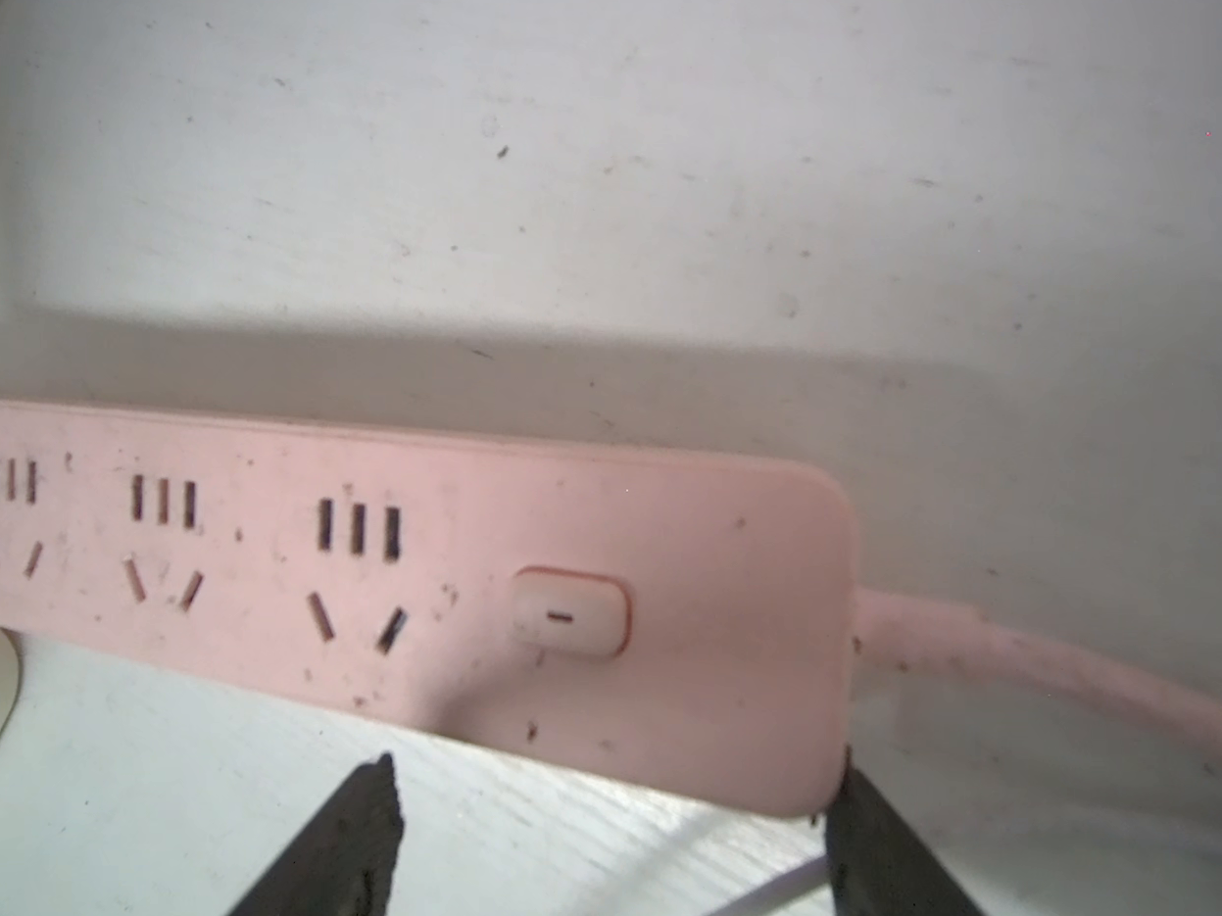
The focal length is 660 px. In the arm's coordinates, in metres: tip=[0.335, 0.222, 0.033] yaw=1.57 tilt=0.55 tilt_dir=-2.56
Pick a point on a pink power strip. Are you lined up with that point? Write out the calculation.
Pink power strip: pixel (585, 607)
Spot straight below the gripper: (645, 725)
Error right in the image ~ -0.001 m
Error up in the image ~ 0.027 m
Image right, in the arm's axes = (cos(yaw), sin(yaw)) = (cos(1.57), sin(1.57)) = (0.001, 1.000)
Image up, in the arm's axes = (-sin(yaw), cos(yaw)) = (-1.000, 0.001)
Move = error right * image right + error up * image up = -0.001 * (0.001, 1.000) + 0.027 * (-1.000, 0.001) = (-0.027, -0.001) m
New position = tip + move = (0.335, 0.222) + (-0.027, -0.001) = (0.308, 0.221) m
Length of the move = sqrt((-0.027)**2 + (-0.001)**2) = 0.027 m
Lined up (within 0.02 m)? 0.027 >= 0.02, so no
